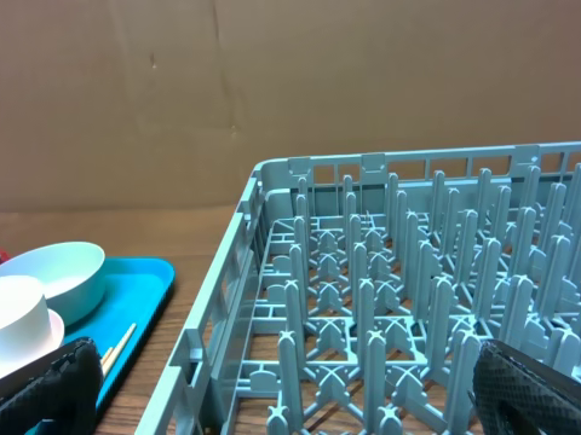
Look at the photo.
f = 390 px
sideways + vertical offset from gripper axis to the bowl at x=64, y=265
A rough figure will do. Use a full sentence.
The alignment correction needed for the bowl at x=64, y=265 in the end effector's frame is 26 centimetres to the left and 17 centimetres down.
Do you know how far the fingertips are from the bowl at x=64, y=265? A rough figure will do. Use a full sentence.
The bowl at x=64, y=265 sits 44 centimetres from the gripper's fingertips.
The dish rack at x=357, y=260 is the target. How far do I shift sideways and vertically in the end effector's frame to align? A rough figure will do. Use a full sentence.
The sideways and vertical offset from the gripper's axis to the dish rack at x=357, y=260 is 7 centimetres to the right and 12 centimetres down.
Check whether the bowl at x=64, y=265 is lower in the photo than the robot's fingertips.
No.
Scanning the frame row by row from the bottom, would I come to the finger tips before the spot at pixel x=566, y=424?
No.
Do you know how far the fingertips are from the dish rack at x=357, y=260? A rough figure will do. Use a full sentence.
The dish rack at x=357, y=260 sits 28 centimetres from the gripper's fingertips.
